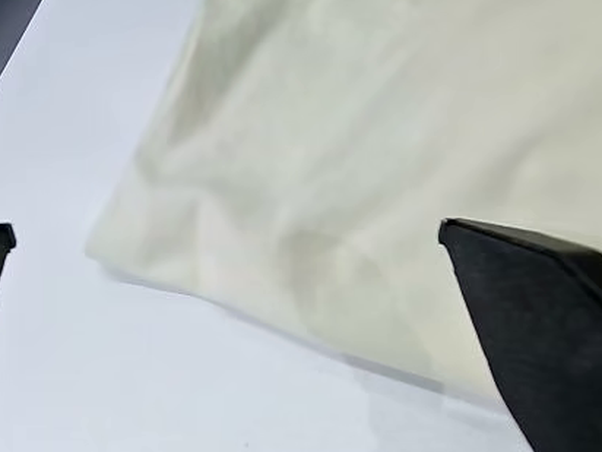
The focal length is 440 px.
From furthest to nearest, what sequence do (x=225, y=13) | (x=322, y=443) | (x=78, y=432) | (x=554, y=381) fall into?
(x=225, y=13), (x=78, y=432), (x=322, y=443), (x=554, y=381)

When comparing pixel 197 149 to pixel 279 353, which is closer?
pixel 279 353

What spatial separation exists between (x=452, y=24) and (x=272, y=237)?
0.125 m

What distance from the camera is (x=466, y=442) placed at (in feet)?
0.451

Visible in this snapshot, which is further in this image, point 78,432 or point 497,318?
point 78,432

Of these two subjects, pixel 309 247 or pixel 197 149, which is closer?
pixel 309 247

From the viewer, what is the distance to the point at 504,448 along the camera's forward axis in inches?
5.25

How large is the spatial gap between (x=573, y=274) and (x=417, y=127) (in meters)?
0.136

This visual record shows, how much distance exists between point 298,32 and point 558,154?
16.1 cm

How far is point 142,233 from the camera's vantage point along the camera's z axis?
0.832 feet

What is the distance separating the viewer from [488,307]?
0.274 feet

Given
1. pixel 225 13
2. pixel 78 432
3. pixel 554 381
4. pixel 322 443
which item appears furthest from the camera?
pixel 225 13

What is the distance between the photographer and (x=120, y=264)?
0.251 m

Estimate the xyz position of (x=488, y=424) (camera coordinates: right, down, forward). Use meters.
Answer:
(0.055, 0.059, 0.137)

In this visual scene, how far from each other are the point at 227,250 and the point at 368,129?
0.288 feet

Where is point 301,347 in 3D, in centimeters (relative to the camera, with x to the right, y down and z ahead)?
(0.0, 4.8, 17.5)

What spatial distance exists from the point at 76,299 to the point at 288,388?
6.18 inches

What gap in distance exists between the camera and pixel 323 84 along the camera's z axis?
0.765 ft

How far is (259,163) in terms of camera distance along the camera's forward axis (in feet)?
0.761

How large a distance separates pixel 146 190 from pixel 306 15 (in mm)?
144

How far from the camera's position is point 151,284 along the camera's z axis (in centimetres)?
23.2

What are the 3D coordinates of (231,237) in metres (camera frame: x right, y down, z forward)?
(-0.035, 0.006, 0.216)

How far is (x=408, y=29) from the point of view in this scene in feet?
0.715
